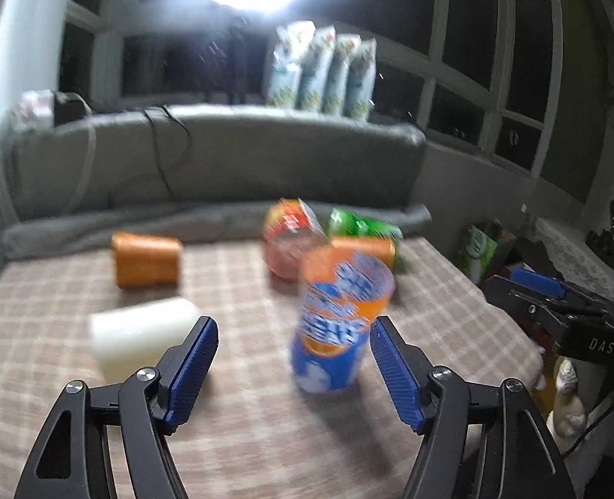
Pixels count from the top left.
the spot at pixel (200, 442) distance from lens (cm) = 16.4
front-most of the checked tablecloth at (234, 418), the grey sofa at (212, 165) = checked tablecloth
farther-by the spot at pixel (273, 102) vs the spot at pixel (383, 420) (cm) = 33.5
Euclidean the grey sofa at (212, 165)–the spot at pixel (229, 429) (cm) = 36.2
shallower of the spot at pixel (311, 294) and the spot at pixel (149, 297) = spot at pixel (311, 294)
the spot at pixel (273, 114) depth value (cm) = 38.9
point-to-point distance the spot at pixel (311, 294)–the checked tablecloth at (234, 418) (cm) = 13.4
